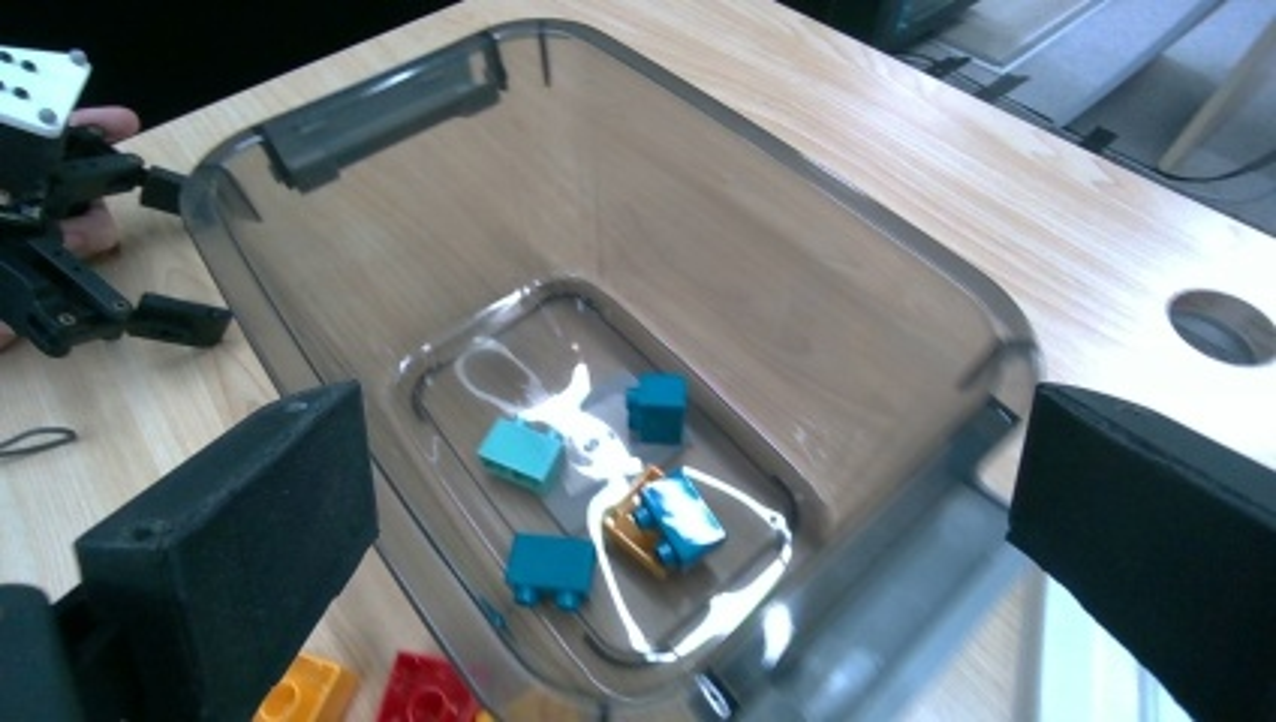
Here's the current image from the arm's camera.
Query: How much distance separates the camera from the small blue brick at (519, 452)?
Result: That's 27.1 centimeters.
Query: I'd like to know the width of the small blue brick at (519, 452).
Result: Around 2.2 centimeters across.
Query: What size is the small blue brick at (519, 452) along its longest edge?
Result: 3.3 centimeters, roughly.
